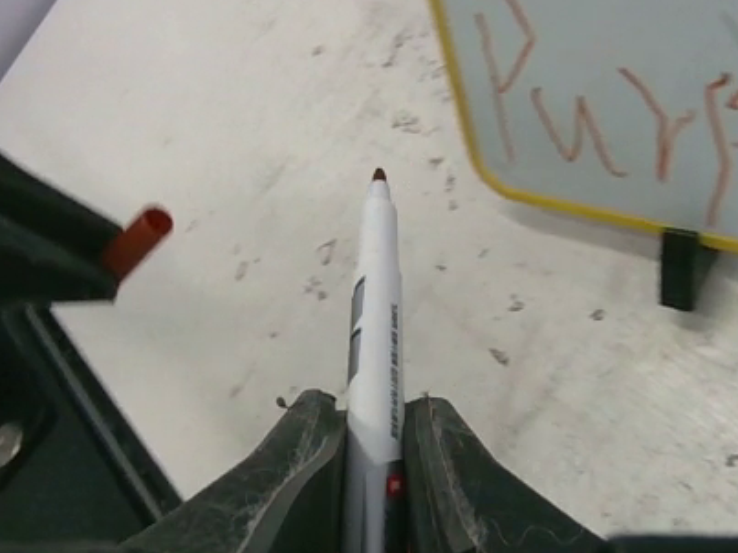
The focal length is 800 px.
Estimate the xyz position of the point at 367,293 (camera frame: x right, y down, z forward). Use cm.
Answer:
(0.0, 0.3, 14.9)

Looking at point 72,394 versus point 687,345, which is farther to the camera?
point 72,394

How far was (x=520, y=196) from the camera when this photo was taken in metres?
0.333

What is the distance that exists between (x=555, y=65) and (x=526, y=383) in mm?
126

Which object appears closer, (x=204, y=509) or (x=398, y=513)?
(x=204, y=509)

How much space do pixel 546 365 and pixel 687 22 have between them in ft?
0.469

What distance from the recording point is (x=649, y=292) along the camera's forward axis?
0.309 metres

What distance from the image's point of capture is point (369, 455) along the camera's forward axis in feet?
0.397

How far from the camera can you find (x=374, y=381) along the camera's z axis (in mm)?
133

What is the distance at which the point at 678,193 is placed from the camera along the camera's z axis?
10.85 inches

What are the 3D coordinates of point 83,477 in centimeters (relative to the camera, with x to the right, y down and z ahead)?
(-16.5, 11.6, 45.8)

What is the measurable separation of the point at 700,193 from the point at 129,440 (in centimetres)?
33.2

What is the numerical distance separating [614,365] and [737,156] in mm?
94

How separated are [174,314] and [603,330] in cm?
25.9

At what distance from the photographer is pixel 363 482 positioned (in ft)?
0.383

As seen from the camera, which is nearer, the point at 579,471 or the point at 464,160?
the point at 579,471

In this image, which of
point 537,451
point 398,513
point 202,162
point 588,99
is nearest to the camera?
point 398,513

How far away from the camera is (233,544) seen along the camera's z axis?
77 mm

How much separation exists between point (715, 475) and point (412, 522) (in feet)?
0.664

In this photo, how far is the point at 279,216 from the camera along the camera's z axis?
449 millimetres

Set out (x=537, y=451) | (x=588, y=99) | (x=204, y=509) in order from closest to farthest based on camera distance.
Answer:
(x=204, y=509), (x=588, y=99), (x=537, y=451)

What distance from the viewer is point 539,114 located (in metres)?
0.299

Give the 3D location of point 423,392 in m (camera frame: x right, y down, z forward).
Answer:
(0.025, 0.052, 0.351)
